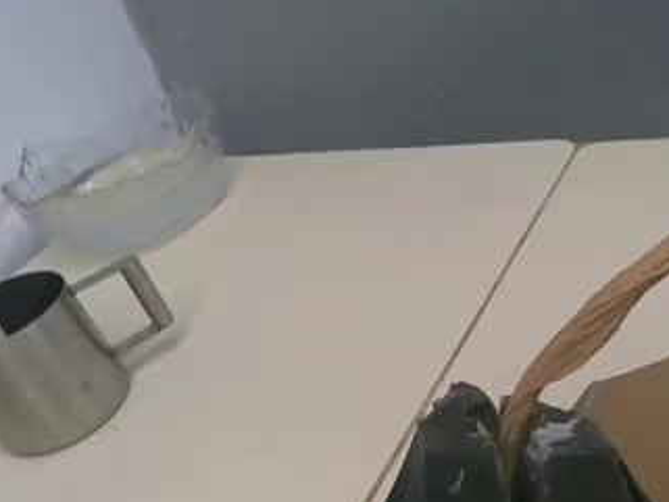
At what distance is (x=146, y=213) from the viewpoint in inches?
24.68

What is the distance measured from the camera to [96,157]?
0.74m

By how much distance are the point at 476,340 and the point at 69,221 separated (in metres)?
0.34

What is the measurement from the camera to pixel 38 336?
41.9 cm

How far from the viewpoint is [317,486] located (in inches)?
13.75

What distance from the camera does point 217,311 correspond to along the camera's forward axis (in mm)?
509

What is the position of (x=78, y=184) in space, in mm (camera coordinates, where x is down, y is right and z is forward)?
(-53, -208, 710)

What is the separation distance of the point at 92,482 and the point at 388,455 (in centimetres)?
15.2

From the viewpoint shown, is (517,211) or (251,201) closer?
(517,211)

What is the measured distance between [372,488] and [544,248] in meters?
0.18

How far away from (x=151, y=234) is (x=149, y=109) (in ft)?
0.57

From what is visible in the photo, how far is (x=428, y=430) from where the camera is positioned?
0.08 meters

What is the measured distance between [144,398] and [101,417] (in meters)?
0.02

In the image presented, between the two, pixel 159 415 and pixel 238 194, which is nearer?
pixel 159 415

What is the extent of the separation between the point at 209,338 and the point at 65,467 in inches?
4.22

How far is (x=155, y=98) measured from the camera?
2.720 ft

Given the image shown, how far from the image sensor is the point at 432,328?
0.42 m

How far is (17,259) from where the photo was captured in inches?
27.02

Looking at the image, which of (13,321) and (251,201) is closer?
(13,321)

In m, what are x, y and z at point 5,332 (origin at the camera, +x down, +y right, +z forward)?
(0.040, -0.158, 0.411)

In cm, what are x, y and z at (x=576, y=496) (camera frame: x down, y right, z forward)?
(2.1, 2.1, 6.6)
